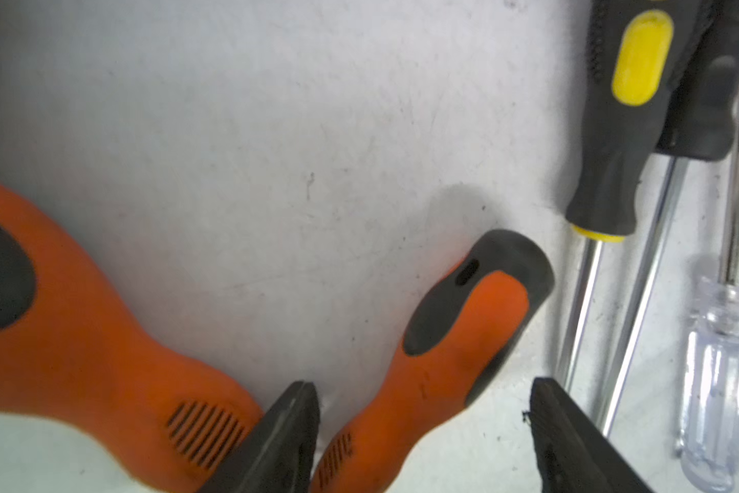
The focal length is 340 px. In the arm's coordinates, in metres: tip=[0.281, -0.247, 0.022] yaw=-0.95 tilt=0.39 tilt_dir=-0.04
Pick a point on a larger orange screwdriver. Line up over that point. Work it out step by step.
Larger orange screwdriver: at (38, 315)
Spot straight below the gripper: (411, 391)
Offset right in the picture ≈ -0.071 m
Offset up in the picture ≈ 0.037 m
Picture right, in the arm's axes = (cos(yaw), sin(yaw)) = (cos(-0.95), sin(-0.95)) = (0.582, -0.813)
Picture up, in the arm's axes = (-sin(yaw), cos(yaw)) = (0.813, 0.582)
Move = offset right × picture right + offset up × picture up = -0.071 × (0.582, -0.813) + 0.037 × (0.813, 0.582) = (-0.011, 0.079) m
Target = tip + move = (0.281, -0.247) + (-0.011, 0.079) = (0.270, -0.168) m
Length of the move = √((-0.011)² + 0.079²) = 0.080 m
Lined up before moving (within 0.02 m)? 0.080 ≥ 0.02, so no
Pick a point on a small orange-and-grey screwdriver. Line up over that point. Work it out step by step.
Small orange-and-grey screwdriver: at (458, 331)
Spot straight below the gripper: (411, 391)
Offset right in the picture ≈ 0.008 m
Offset up in the picture ≈ 0.024 m
Picture right, in the arm's axes = (cos(yaw), sin(yaw)) = (cos(-0.95), sin(-0.95)) = (0.582, -0.813)
Picture up, in the arm's axes = (-sin(yaw), cos(yaw)) = (0.813, 0.582)
Move = offset right × picture right + offset up × picture up = 0.008 × (0.582, -0.813) + 0.024 × (0.813, 0.582) = (0.024, 0.007) m
Target = tip + move = (0.281, -0.247) + (0.024, 0.007) = (0.305, -0.240) m
Length of the move = √(0.024² + 0.007²) = 0.025 m
Lined up before moving (within 0.02 m)? 0.025 ≥ 0.02, so no
